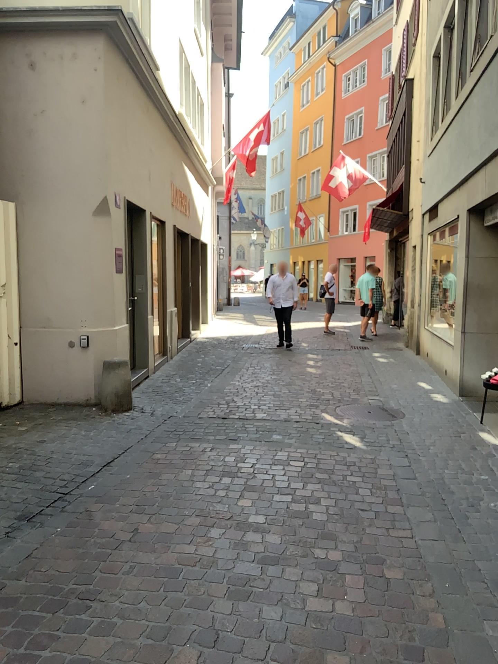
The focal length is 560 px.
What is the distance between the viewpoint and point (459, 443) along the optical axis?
478 cm

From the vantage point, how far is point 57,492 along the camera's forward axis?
3633 millimetres

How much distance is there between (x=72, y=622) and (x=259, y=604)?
2.53 ft

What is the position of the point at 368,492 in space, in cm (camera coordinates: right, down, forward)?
(78, 108, 368)

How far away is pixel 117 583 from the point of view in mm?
2537

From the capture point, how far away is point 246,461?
4266mm

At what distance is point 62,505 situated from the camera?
343 centimetres

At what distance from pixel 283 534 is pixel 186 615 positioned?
0.87 meters

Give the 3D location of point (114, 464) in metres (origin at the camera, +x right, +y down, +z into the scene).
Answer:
(-1.02, 1.01, 4.17)

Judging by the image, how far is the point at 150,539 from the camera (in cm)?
297

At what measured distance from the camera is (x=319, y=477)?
13.0 ft

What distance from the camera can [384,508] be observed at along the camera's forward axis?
3441mm

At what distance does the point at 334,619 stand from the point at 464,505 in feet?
5.15

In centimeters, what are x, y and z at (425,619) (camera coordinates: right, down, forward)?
(73, 121, 233)

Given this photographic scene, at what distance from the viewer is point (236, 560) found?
2754 mm
